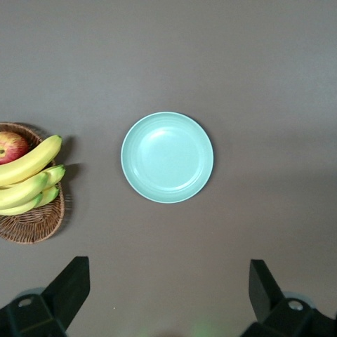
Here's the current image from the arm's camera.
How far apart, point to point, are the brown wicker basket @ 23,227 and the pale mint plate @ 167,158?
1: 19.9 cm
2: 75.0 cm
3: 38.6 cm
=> 3
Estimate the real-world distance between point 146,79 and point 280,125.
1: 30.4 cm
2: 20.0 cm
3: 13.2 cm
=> 1
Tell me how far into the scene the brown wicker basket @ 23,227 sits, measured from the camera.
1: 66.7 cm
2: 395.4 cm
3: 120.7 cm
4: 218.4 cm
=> 1
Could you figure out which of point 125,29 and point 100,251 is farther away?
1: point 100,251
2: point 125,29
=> 1
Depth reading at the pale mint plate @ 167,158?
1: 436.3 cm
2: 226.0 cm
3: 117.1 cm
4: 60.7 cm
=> 4
